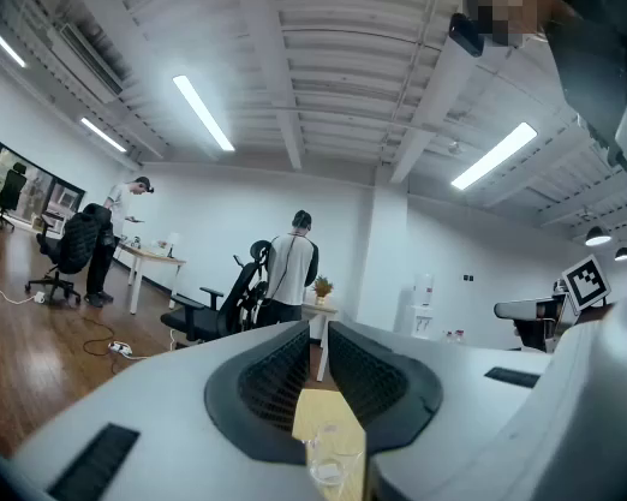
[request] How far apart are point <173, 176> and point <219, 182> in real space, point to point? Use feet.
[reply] My estimate is 4.2 feet.
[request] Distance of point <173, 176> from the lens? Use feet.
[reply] About 10.3 feet from the camera.
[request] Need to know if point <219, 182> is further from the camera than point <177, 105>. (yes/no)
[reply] yes
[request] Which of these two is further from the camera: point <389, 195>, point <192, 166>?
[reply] Point <192, 166>, it's more distant.
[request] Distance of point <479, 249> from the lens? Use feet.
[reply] Estimated at 8.0 feet.
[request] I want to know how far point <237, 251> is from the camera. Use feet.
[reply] Depth: 9.2 feet.
